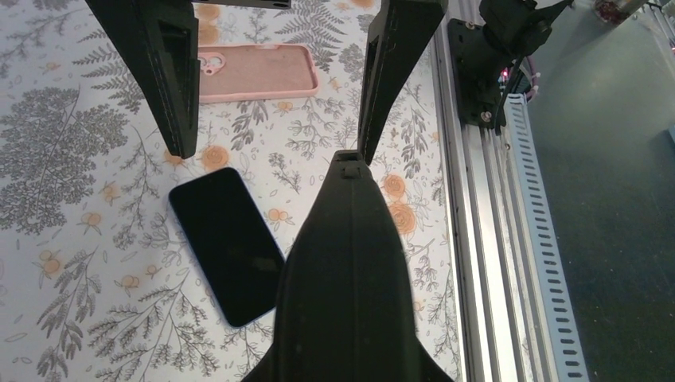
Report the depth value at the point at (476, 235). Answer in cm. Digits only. 40.8
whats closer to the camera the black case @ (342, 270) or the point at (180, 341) black case @ (342, 270)
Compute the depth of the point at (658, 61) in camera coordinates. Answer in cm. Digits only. 67.3
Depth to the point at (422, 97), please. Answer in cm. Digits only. 47.8
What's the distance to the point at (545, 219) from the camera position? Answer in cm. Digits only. 44.3
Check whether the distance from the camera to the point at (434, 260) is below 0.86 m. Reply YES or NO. YES
